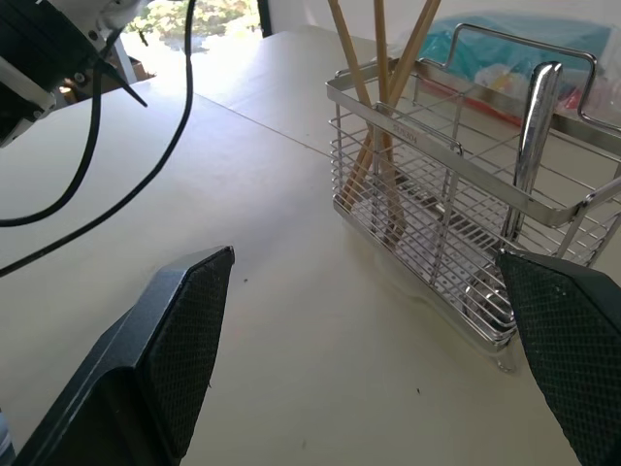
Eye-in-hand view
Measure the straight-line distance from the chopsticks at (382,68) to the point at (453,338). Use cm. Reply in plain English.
Somewhere around 21.9 centimeters.
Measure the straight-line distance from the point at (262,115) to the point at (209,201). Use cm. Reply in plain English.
Somewhere around 21.9 centimeters.
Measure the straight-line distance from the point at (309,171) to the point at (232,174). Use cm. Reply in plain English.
Somewhere around 9.5 centimeters.
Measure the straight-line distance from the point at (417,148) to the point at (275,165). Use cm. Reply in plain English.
Somewhere around 27.9 centimeters.
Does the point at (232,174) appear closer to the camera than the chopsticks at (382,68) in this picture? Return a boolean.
False
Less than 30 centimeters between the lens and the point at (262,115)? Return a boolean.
False
